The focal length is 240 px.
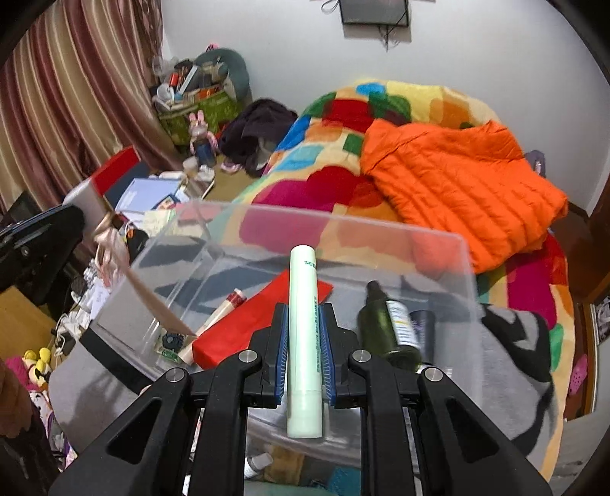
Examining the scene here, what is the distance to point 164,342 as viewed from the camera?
17.6 cm

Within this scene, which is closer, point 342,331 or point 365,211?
point 342,331

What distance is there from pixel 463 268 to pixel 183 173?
3.445 ft

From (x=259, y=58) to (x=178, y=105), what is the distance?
26.48 inches

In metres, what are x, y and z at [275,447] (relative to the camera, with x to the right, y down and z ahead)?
(-0.017, 0.135, 0.121)

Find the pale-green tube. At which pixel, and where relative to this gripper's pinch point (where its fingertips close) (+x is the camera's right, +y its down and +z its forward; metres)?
[304, 336], offset (0.001, 0.002, -0.026)

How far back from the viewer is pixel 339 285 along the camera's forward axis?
0.22 meters

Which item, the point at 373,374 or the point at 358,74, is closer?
the point at 373,374

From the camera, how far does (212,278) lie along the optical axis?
24.5 cm

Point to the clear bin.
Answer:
[438,243]

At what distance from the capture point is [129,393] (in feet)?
0.50

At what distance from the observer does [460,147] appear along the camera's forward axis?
37.2cm

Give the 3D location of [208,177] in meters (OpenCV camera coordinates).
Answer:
(-0.383, -0.315, 0.903)

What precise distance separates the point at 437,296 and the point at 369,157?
38.6 centimetres

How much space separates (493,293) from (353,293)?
1.057 feet

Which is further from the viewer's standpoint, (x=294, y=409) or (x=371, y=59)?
(x=371, y=59)

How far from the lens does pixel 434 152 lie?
0.38 meters

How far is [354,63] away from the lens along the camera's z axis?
1.12m

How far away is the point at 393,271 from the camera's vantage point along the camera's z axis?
0.20 metres
